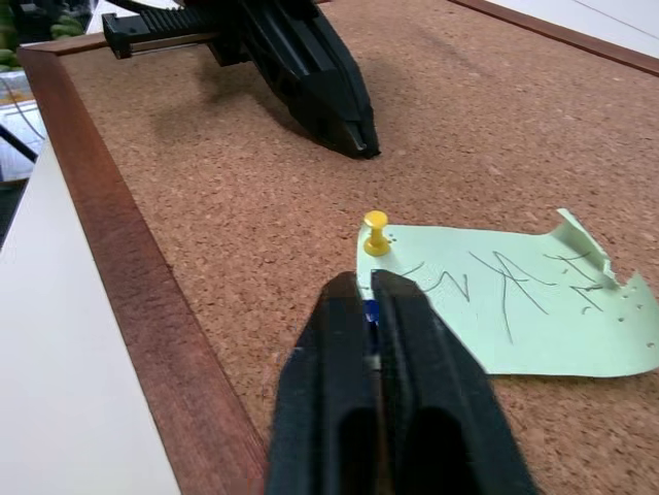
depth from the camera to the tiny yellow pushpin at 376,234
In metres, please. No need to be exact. 0.12 metres
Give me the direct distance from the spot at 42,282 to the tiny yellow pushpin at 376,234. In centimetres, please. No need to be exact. 10 centimetres
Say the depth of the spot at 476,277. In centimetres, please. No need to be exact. 11 centimetres
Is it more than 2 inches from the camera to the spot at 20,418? yes
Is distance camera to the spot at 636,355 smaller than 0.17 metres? yes
